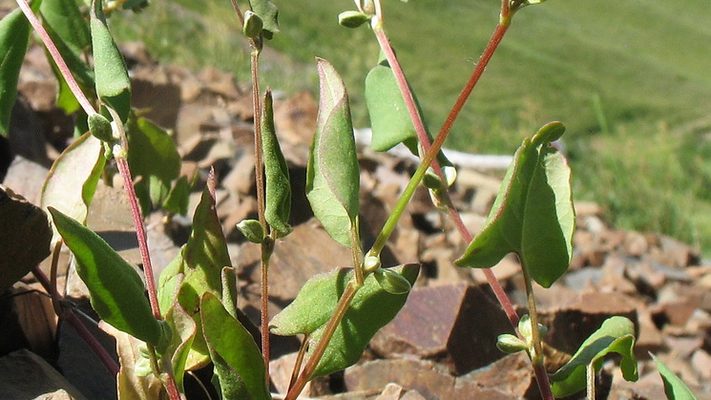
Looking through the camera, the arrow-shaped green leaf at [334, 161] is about 252 millimetres away.
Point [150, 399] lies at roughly 275 millimetres from the camera.
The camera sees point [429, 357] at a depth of 375 millimetres.
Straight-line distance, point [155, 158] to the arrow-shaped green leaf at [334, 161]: 92 millimetres.
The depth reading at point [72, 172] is 317 millimetres.
